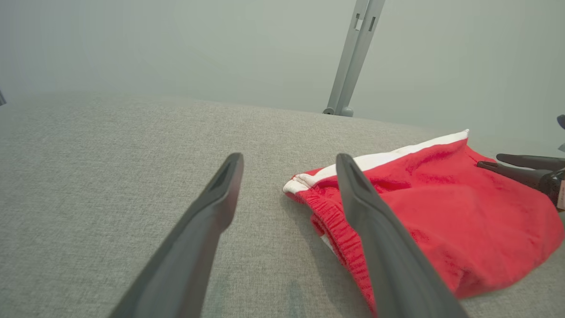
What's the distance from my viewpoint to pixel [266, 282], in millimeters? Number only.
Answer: 158
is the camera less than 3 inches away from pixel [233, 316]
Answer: no
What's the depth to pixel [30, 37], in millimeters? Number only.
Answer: 542
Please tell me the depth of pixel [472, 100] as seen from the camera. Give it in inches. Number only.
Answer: 28.7
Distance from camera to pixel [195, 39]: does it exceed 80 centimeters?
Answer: no
